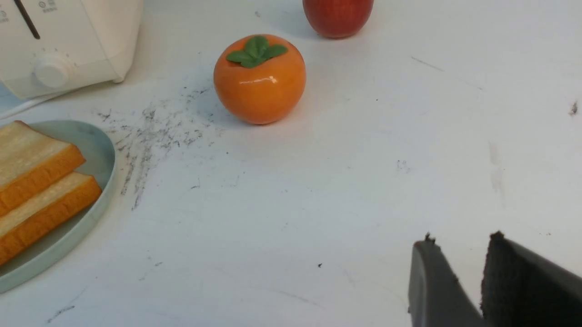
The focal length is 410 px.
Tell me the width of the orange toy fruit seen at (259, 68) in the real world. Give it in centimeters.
I'd put it at 8.2 centimeters.

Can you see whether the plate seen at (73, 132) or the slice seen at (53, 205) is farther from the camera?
The plate is deeper.

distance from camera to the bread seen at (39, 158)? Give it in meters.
0.254 meters from the camera.

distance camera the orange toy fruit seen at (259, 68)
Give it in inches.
That's 13.6 inches.

